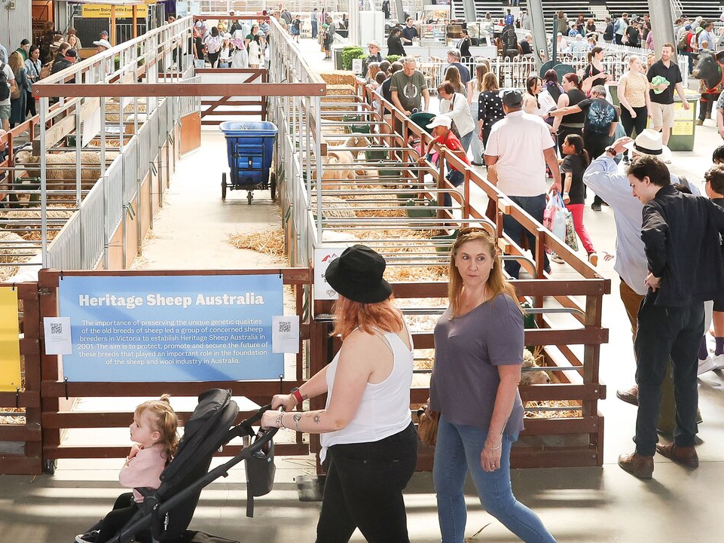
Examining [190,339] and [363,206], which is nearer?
[190,339]

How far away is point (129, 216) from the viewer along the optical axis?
36.2 feet

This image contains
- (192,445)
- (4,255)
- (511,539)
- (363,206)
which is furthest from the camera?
(363,206)

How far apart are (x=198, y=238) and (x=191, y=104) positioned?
808 cm

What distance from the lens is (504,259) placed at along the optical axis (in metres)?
9.09

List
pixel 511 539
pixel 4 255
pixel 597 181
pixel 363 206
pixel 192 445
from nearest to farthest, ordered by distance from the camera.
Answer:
1. pixel 192 445
2. pixel 511 539
3. pixel 597 181
4. pixel 4 255
5. pixel 363 206

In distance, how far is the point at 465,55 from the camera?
1034 inches

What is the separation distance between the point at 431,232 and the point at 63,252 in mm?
3865

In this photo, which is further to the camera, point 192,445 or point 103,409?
point 103,409

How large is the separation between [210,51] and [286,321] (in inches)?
1060

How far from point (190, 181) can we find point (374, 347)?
1313cm

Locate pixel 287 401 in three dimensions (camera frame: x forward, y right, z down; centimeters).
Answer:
(412, -27, 46)

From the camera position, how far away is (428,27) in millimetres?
34156

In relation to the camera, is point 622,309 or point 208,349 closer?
point 208,349

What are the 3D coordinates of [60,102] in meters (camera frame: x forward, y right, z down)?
(13.79, -3.77, -2.10)

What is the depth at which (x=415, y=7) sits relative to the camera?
7163 centimetres

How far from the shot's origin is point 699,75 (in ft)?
58.1

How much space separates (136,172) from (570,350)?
5.92 metres

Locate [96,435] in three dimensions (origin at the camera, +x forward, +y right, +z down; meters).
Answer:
(6.43, -1.51, 0.94)

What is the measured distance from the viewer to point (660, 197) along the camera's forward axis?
19.4 ft

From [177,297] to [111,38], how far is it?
80.4ft

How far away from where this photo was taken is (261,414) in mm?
4262

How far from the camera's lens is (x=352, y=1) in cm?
3481
